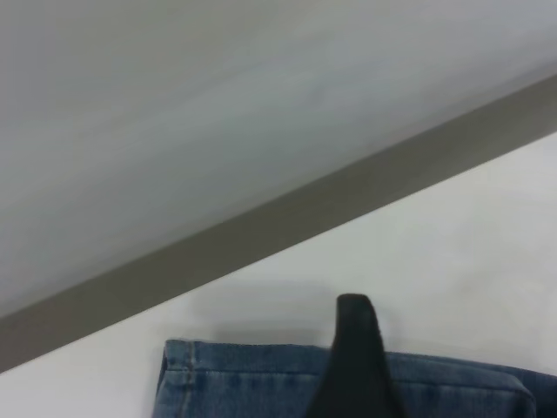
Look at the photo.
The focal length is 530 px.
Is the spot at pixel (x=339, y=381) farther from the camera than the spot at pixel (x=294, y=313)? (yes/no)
No

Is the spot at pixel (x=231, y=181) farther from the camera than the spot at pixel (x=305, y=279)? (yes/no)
Yes

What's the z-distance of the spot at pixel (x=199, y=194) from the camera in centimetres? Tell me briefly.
Roughly 40.4 cm from the viewpoint.

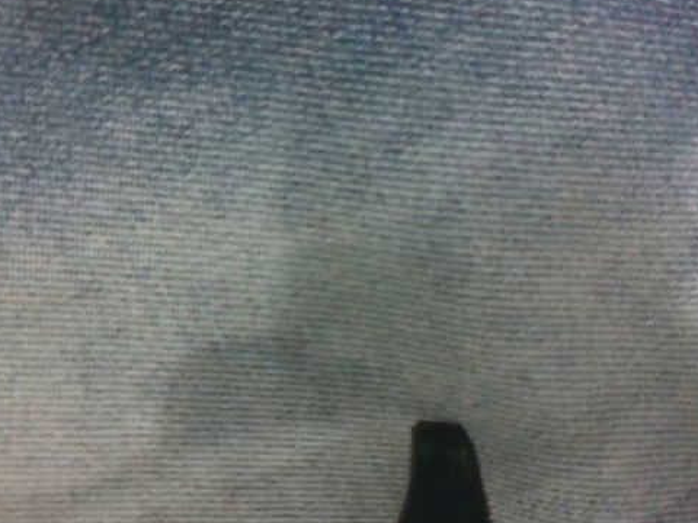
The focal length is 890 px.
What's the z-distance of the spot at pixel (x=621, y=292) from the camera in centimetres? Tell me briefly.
Roughly 12.3 cm from the viewpoint.

